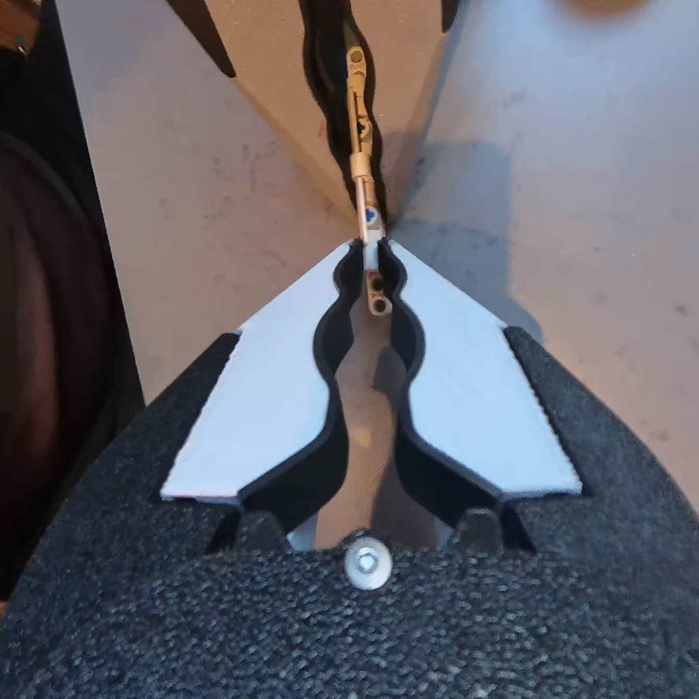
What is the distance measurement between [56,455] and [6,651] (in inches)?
10.99

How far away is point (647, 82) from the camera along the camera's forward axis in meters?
0.13

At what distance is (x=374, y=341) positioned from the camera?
0.17 m

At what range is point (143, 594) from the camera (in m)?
0.06

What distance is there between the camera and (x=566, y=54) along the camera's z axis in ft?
0.44

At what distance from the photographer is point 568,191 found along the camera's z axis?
140 millimetres

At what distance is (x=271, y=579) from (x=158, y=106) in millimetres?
204

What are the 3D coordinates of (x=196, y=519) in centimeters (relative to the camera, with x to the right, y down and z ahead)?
(-2.1, 2.3, 6.5)

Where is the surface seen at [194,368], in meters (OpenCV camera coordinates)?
(-0.031, 0.003, 0.089)

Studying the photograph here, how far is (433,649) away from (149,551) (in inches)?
1.50

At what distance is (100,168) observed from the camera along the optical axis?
0.637 ft

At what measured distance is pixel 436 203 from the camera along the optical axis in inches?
6.02

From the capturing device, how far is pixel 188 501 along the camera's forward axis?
0.07 m

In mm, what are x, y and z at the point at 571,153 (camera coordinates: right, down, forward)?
(79, -70, 138)

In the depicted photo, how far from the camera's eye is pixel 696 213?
12.9cm
